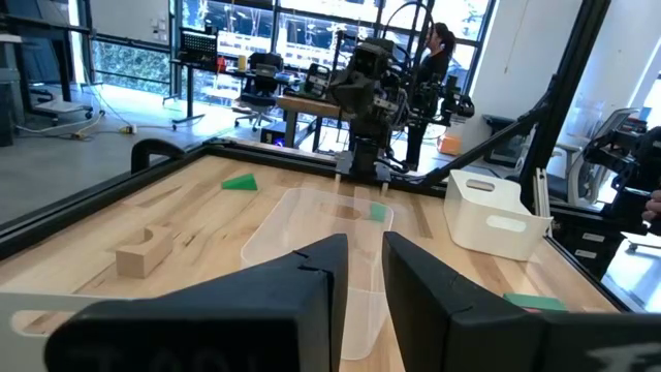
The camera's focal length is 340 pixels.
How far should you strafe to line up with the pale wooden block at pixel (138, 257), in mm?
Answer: left: 214 mm
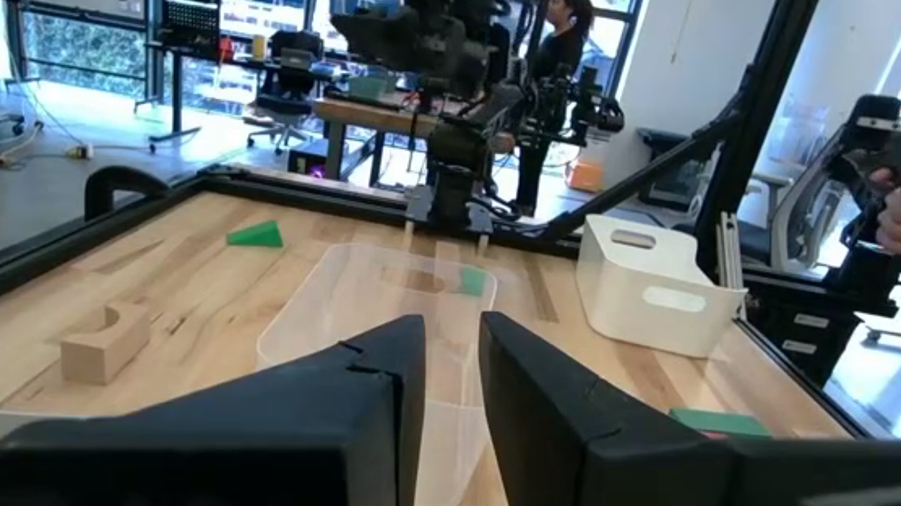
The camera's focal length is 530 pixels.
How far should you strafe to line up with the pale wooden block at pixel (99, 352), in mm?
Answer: left: 212 mm
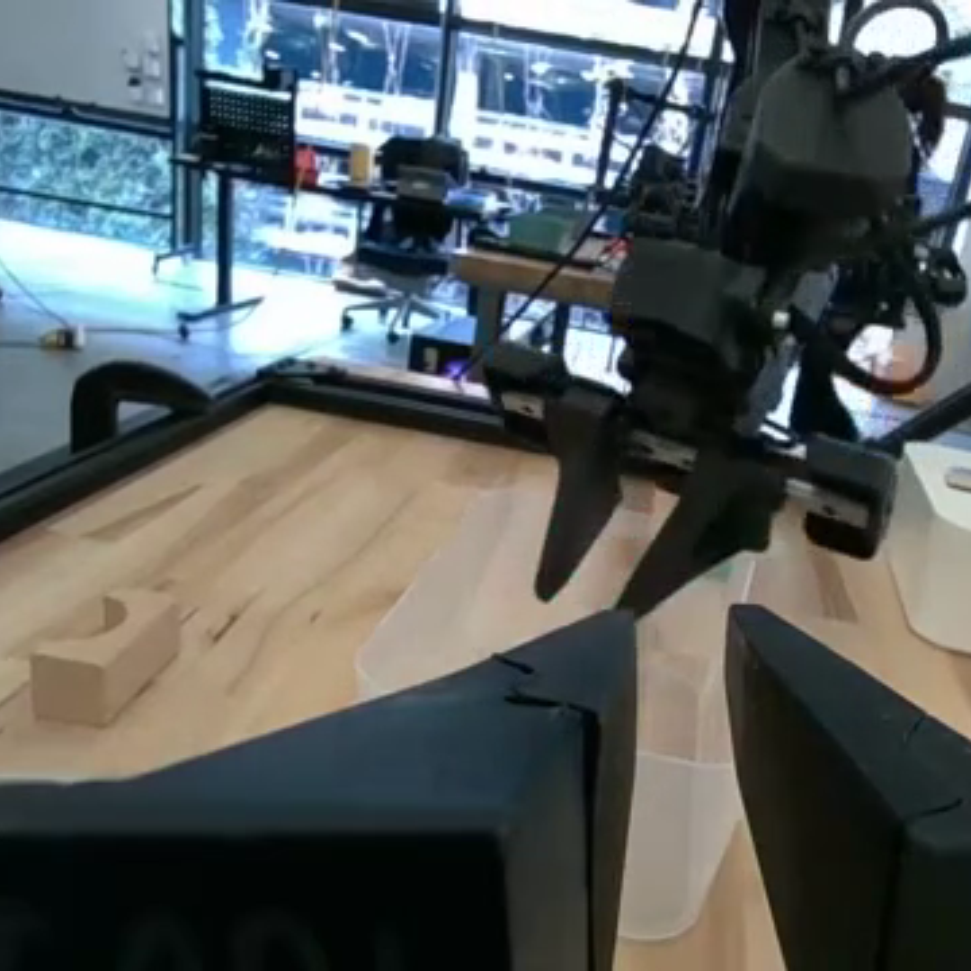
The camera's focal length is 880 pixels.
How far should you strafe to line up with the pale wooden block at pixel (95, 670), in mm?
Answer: left: 212 mm
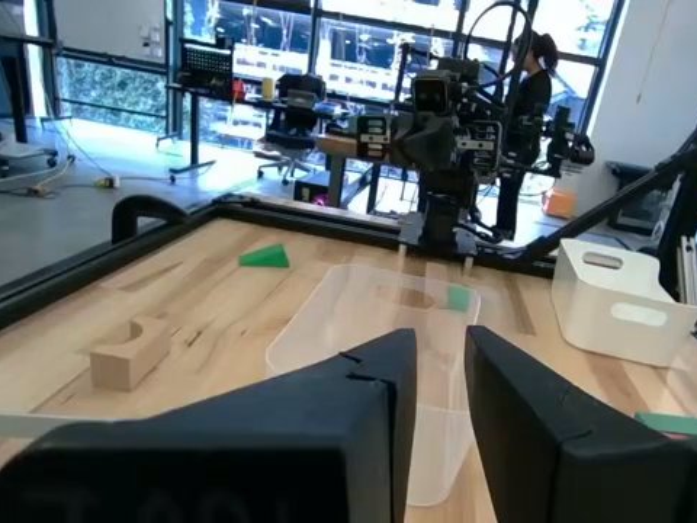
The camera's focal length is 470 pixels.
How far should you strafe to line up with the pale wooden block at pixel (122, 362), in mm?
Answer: left: 214 mm
